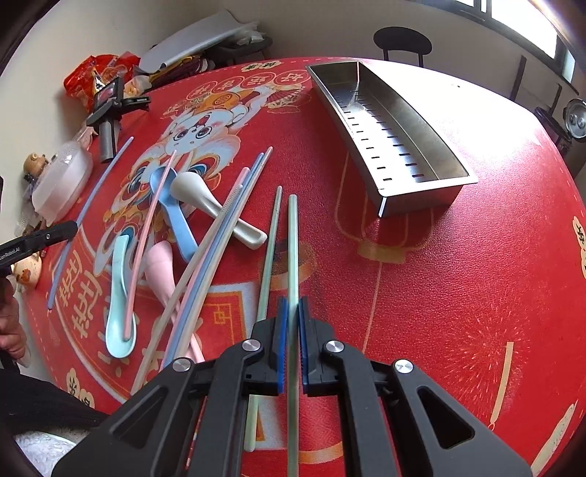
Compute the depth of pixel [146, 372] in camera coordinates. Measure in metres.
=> 0.151
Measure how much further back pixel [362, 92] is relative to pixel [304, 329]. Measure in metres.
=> 0.185
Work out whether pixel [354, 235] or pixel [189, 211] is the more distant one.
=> pixel [189, 211]
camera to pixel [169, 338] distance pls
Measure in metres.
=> 0.164
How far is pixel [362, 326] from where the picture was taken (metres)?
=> 0.146
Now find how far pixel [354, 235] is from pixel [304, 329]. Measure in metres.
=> 0.105
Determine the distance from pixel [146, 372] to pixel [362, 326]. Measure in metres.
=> 0.194
